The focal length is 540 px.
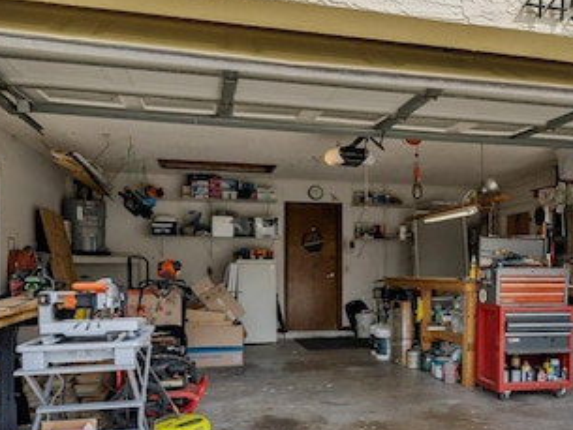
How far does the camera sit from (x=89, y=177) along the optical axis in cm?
675

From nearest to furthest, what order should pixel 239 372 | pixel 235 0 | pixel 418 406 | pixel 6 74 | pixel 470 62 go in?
pixel 235 0 < pixel 470 62 < pixel 6 74 < pixel 418 406 < pixel 239 372

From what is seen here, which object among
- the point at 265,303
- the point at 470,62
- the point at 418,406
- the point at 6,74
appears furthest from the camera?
the point at 265,303

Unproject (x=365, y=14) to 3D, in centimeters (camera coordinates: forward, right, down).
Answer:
(207, 30, -73)

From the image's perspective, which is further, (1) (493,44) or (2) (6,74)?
(2) (6,74)

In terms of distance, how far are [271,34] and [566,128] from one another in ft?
8.91

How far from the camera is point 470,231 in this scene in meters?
8.12

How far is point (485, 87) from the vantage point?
2.56 meters

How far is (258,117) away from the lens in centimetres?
417

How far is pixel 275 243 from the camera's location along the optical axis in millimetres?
9002

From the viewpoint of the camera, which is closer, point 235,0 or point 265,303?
point 235,0

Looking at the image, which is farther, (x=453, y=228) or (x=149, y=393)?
(x=453, y=228)

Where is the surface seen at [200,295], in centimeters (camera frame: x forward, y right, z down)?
(693, -104, 104)

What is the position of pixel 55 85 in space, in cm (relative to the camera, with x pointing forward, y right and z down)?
(363, -135, -75)

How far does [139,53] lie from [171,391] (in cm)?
274

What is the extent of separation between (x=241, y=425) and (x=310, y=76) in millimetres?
2626

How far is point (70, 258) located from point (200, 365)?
7.41 ft

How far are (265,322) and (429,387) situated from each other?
3605 mm

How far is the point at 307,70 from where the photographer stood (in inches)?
96.5

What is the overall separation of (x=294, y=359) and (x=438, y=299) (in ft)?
6.60

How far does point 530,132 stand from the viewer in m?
4.28

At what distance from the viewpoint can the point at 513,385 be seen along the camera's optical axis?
4373mm

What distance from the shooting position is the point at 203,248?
8915mm
